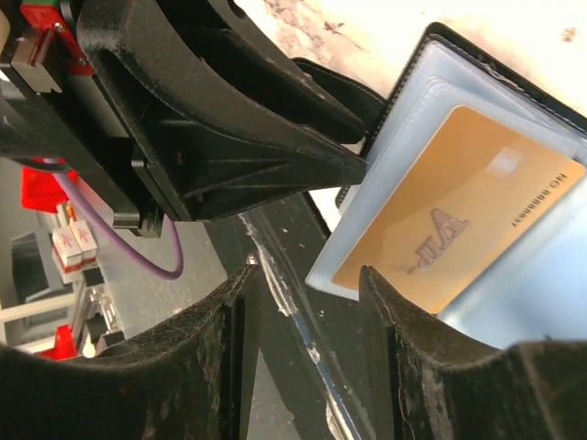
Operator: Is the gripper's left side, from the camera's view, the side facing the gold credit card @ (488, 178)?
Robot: no
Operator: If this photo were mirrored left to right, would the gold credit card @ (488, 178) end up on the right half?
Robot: no
